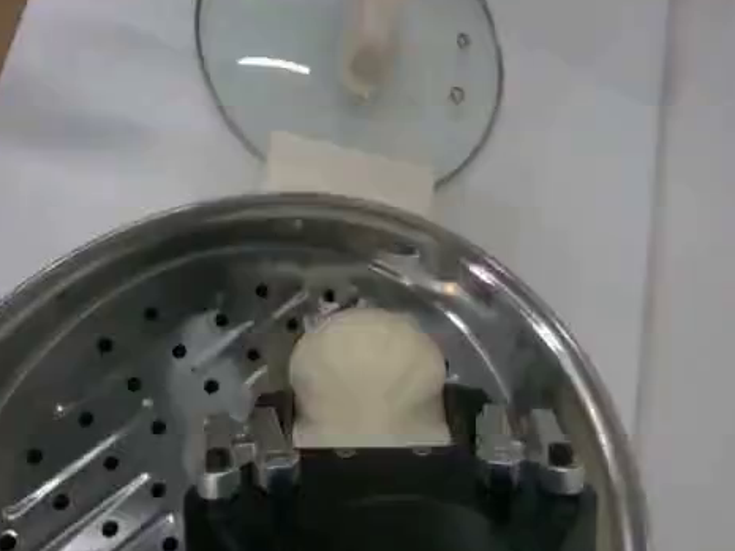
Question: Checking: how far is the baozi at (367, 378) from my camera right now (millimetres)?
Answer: Maybe 188 mm.

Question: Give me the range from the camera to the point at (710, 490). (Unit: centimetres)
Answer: Maybe 40.4 cm.

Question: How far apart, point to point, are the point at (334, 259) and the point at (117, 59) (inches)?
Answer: 10.6 in or so.

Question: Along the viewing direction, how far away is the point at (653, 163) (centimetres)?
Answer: Close to 53.4 cm.

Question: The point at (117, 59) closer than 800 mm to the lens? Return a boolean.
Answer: True

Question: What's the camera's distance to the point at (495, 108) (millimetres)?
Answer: Around 485 mm.

